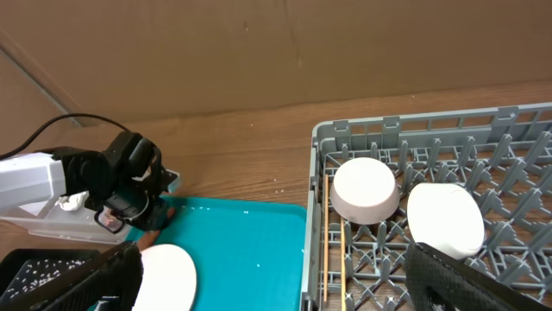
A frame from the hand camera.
Query: point (98, 65) vs point (258, 191), which is further away
Result: Point (98, 65)
Query: How far away from the viewer does point (47, 246) sit?
Result: Approx. 26.4 inches
Query: Quick sanity check: point (318, 211) more than 10 inches out from the camera?
Result: Yes
Query: At what distance from the camera does point (298, 68) appear?
Result: Approx. 27.4 inches
Query: At what distance from the camera does point (498, 236) appear?
Result: Approx. 15.4 inches
Query: From the camera, how far is point (544, 158)?
Result: Approx. 19.3 inches
